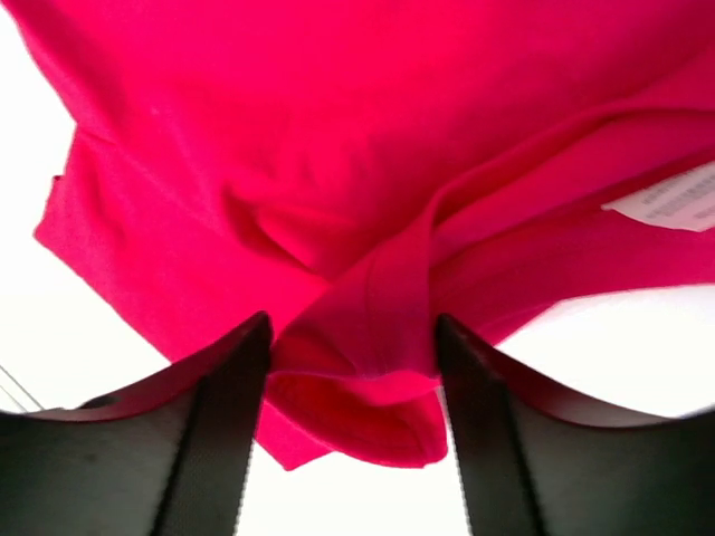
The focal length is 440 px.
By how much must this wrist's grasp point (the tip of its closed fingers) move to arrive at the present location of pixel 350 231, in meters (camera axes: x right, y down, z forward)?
(0.000, -0.031, 0.005)

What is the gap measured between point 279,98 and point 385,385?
10.8cm

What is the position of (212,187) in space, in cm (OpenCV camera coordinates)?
(-5.1, -2.8, 15.1)

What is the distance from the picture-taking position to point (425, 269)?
128 mm

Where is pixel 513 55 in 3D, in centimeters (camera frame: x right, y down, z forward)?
(4.4, -6.1, 12.4)

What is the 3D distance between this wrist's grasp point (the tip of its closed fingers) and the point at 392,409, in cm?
4.8

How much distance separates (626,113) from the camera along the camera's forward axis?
0.380ft

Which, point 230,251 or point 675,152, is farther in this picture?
point 230,251

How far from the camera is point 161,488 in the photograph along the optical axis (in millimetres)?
62

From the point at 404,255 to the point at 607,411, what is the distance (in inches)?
2.83

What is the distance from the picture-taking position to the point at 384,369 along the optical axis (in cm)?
13.0

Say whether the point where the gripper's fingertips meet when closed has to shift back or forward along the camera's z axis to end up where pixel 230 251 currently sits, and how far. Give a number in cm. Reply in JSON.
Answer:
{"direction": "forward", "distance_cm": 3.1}

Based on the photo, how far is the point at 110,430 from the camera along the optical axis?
4.9cm

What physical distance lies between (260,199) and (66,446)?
11.6cm

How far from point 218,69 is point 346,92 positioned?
45mm

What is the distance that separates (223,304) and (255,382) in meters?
0.090

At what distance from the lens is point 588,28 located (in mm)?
116

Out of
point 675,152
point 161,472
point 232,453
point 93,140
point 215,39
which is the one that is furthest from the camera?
point 93,140

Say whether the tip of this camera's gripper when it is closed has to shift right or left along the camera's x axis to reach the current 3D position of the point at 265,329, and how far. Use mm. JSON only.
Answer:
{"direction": "left", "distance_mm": 24}

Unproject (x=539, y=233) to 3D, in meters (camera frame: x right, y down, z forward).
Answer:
(0.055, -0.010, 0.134)

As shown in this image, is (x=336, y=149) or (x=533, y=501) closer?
(x=533, y=501)

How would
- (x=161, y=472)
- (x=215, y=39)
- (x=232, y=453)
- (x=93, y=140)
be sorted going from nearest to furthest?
(x=161, y=472) < (x=232, y=453) < (x=215, y=39) < (x=93, y=140)

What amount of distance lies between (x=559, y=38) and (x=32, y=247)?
0.250 m

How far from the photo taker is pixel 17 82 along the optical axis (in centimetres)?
17.8

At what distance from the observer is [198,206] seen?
0.530 ft

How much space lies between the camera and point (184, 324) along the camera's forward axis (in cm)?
20.2

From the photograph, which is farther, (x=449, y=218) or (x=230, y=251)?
(x=230, y=251)
